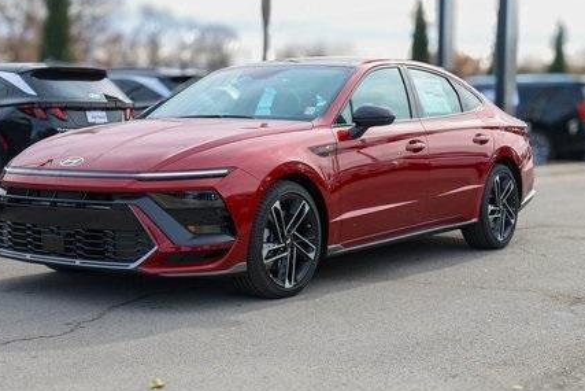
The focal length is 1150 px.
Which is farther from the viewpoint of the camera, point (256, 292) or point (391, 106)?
point (391, 106)

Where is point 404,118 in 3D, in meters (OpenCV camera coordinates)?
(0.82, -0.56, 8.46)

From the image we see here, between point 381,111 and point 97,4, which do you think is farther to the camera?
point 97,4

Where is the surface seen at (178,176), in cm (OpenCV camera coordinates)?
(-66, -11, 670)

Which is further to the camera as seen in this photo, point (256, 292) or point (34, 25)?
point (34, 25)

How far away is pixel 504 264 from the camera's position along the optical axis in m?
8.82

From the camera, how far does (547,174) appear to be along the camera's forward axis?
18959 mm

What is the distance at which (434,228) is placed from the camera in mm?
8701

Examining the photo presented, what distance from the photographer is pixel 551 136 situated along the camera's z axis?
21735 mm

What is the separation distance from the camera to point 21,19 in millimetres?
63837

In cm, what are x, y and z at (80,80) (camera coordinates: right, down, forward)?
(-234, -127, 1264)

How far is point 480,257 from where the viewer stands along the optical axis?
9143mm

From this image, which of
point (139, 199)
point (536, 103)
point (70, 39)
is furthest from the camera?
point (70, 39)

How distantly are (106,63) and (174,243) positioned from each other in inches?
2739

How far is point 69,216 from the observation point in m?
6.88

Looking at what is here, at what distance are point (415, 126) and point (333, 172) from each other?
1199 millimetres

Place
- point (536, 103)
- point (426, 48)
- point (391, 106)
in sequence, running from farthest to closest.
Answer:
1. point (426, 48)
2. point (536, 103)
3. point (391, 106)

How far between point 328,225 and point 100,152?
1.57 m

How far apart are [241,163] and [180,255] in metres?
0.66

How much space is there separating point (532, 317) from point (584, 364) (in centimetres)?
116

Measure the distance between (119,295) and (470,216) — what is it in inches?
125

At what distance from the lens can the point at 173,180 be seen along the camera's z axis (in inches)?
264

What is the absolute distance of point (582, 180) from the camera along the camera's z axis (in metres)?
18.0
